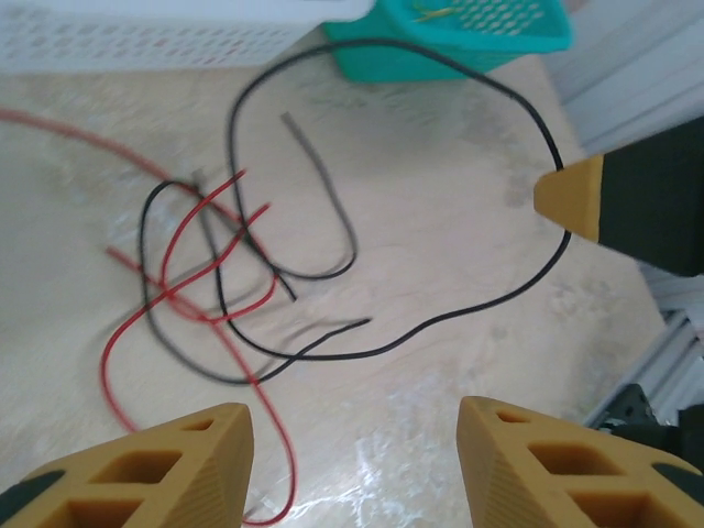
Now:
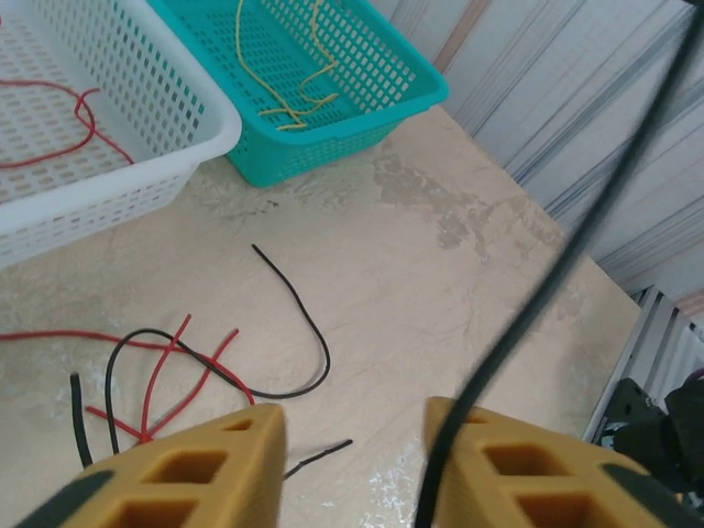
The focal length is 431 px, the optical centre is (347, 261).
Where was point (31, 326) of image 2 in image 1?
[105, 141]
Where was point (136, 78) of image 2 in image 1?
out of view
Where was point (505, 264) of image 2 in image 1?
[558, 241]
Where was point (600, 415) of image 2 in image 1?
[602, 408]
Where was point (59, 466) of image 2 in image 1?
[110, 286]
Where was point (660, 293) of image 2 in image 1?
[687, 318]
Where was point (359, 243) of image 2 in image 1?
[431, 171]
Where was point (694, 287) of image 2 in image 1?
out of view
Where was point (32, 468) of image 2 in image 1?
[85, 278]
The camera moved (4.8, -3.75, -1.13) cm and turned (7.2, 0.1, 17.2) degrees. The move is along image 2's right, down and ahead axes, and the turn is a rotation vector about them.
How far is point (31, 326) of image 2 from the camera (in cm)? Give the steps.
Match in image 1: (105, 141)
Lens distortion: small
With the camera's turn undone = (105, 141) rotated by (-7.2, -0.1, -17.2) degrees = (92, 272)
Disparity in x = 92 - 31 = 61 px
Pixels from centre = 92 - 347 = -255 px
Depth = (focal length · move right - pixels from centre · move ahead) / disparity = (431 · 4.8 - (-255) · (-1.13)) / 61 = (2068.8 - 288.15) / 61 = 1780.65 / 61 = 29.2 cm
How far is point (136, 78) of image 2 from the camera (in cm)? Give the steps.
Match in image 1: out of view, so can't triangulate
Estimated depth ≈ 36.5 cm
